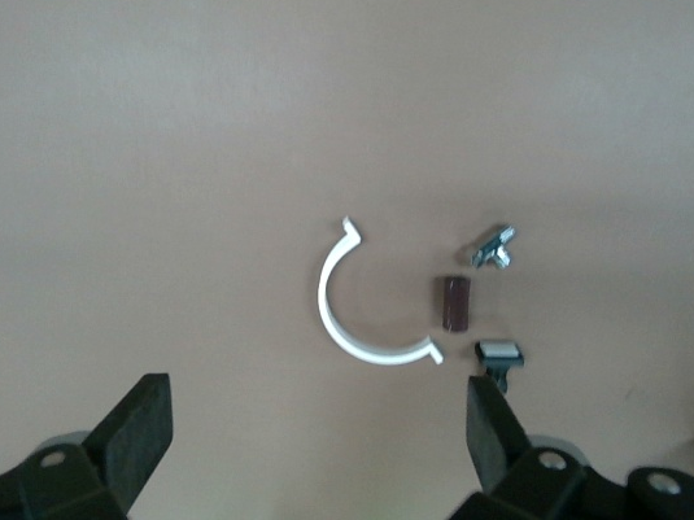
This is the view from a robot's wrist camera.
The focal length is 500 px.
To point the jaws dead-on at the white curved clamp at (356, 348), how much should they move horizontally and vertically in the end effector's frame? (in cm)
Right by 1.6 centimetres, then down by 13.0 centimetres.
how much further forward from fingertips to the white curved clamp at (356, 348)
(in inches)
16.2 inches.
